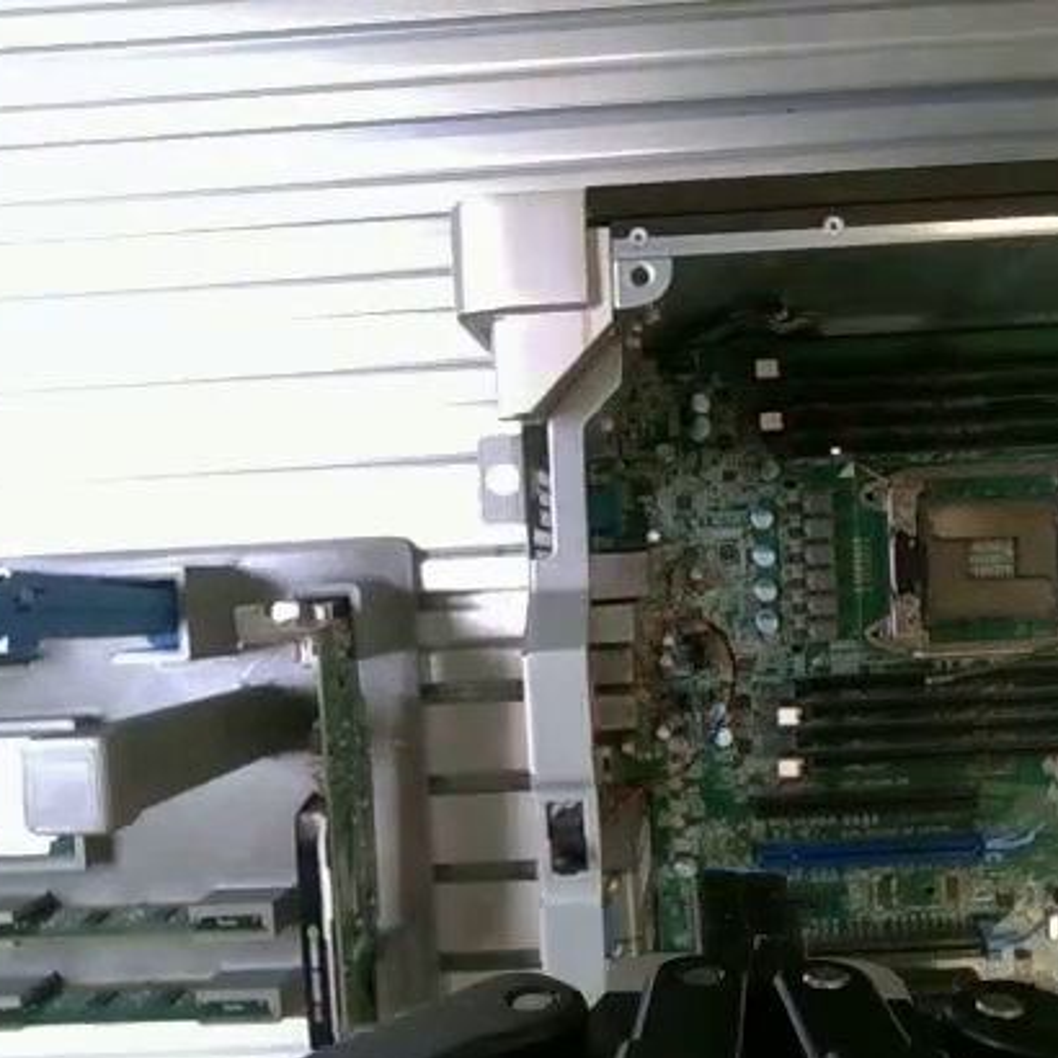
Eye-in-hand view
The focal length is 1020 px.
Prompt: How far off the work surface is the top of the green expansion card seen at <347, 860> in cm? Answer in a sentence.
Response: The top of the green expansion card seen at <347, 860> is 8 cm above the work surface.

